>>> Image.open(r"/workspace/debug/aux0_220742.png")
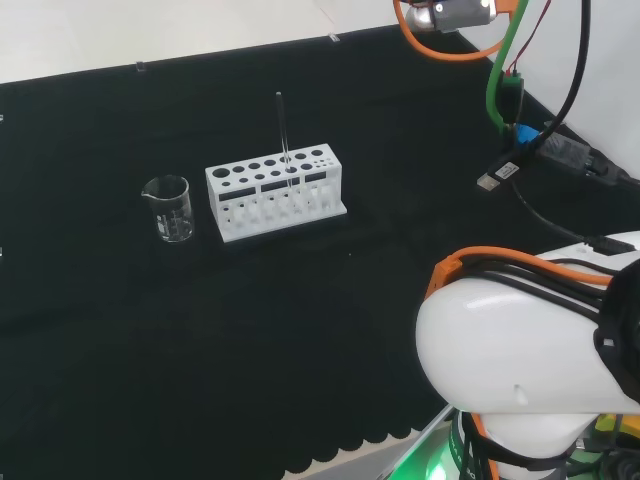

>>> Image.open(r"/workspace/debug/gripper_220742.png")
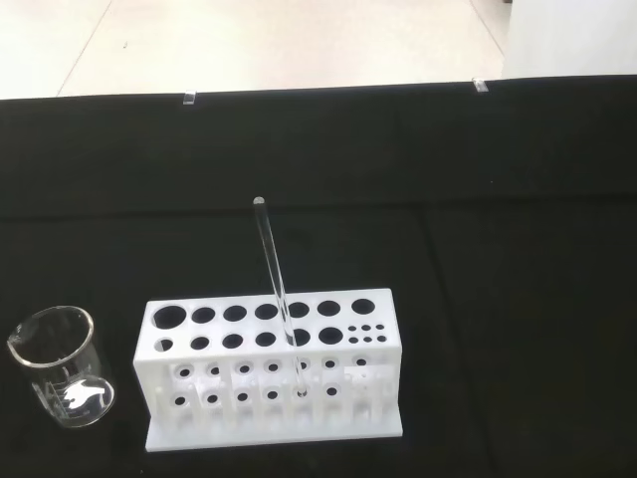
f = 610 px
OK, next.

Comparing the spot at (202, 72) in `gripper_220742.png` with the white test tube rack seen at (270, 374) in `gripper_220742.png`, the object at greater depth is the spot at (202, 72) in `gripper_220742.png`.
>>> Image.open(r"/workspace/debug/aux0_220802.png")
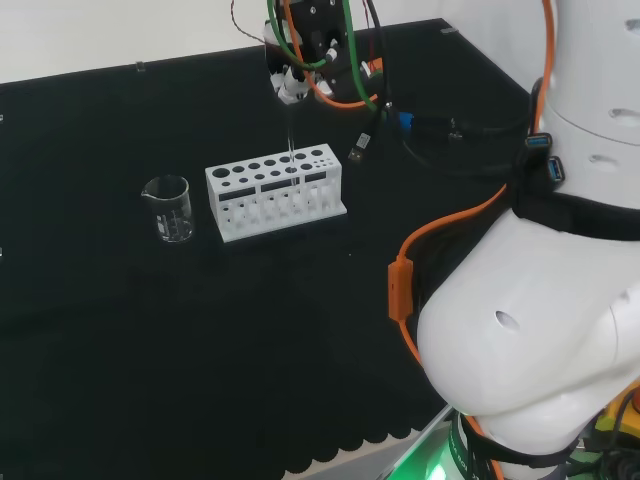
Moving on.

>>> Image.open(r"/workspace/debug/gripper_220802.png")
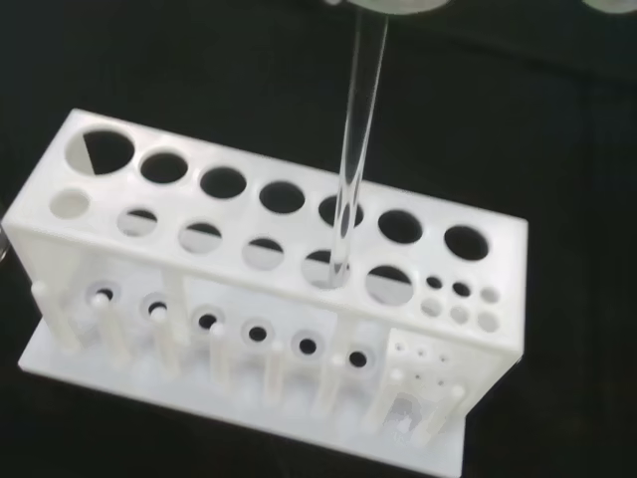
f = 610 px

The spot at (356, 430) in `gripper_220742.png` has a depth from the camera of 54.9 cm.
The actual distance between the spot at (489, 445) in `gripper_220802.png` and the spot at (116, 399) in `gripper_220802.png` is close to 19.3 cm.
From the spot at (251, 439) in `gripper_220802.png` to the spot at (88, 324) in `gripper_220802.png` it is 10.4 cm.
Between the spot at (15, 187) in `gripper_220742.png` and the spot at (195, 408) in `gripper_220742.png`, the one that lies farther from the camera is the spot at (15, 187) in `gripper_220742.png`.
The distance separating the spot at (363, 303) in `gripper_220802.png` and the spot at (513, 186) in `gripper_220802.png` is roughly 21.3 cm.
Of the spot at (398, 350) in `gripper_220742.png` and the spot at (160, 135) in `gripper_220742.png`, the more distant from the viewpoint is the spot at (160, 135) in `gripper_220742.png`.
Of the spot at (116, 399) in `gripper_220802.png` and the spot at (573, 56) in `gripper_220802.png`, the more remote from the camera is the spot at (573, 56) in `gripper_220802.png`.
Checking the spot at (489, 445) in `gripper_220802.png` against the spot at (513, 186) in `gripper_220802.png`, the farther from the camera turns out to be the spot at (513, 186) in `gripper_220802.png`.
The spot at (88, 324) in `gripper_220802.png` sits 32.0 cm from the camera.
